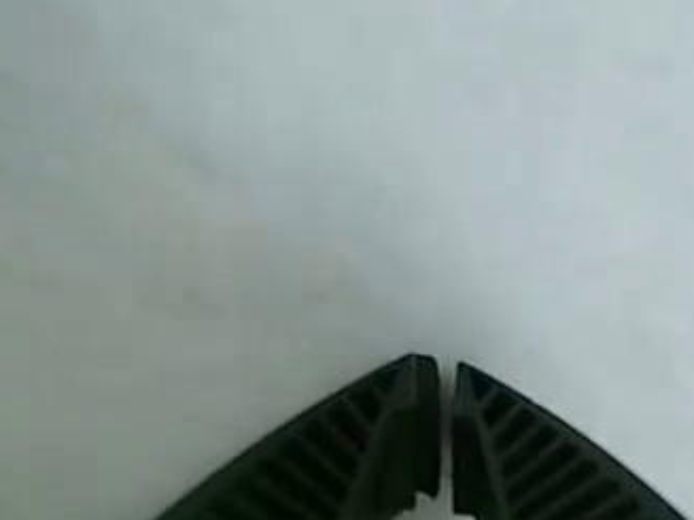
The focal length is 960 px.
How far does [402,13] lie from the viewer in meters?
0.12

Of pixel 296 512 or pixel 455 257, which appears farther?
pixel 455 257

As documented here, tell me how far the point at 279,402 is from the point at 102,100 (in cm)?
4.5

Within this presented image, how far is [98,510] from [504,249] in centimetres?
6.6

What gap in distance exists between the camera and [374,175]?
125mm

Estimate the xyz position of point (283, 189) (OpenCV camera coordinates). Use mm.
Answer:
(-8, -9, 126)

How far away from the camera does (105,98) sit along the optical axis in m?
0.13

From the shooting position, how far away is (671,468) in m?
0.13

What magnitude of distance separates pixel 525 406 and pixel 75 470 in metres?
0.06

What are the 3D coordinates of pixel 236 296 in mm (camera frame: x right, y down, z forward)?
(-14, 5, 130)

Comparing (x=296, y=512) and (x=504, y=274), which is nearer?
(x=296, y=512)

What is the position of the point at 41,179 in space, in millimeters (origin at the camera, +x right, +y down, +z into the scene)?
(-39, -11, 131)

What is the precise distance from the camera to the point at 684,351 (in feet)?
0.40

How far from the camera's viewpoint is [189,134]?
12.7cm

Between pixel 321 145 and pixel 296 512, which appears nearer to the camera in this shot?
pixel 296 512

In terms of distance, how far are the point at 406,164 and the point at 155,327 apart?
4.0 cm

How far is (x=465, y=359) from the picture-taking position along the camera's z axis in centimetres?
13.0

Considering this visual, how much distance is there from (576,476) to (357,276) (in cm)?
4.0

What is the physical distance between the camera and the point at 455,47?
12.1 cm

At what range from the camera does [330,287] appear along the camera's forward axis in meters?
0.13

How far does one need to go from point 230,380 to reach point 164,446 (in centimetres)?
1.3
